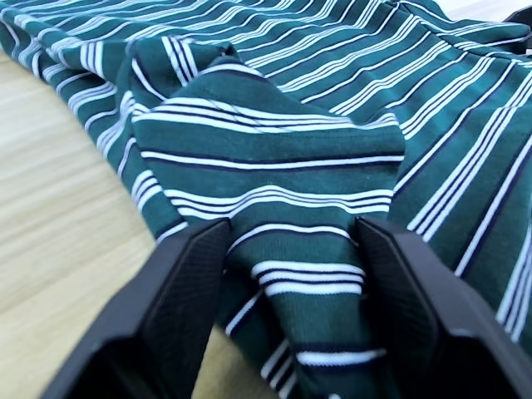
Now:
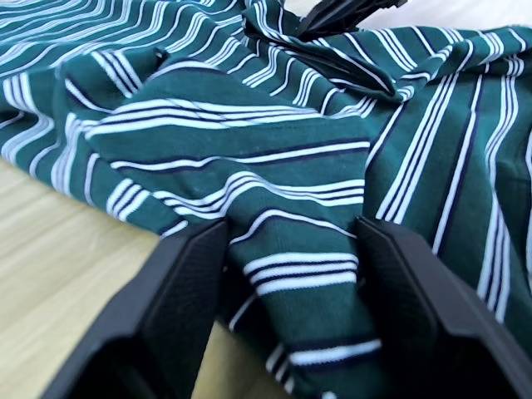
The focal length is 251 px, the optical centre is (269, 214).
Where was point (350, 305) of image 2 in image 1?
moved
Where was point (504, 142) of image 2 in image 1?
out of view
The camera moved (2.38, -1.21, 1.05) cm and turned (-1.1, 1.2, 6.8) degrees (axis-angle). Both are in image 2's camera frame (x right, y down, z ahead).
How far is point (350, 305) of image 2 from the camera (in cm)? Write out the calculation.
Match in image 1: it moved, so can't triangulate
Depth by eye ≈ 7.3 cm
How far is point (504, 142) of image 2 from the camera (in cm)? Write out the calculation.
Match in image 1: out of view, so can't triangulate
Depth by eye ≈ 12.8 cm
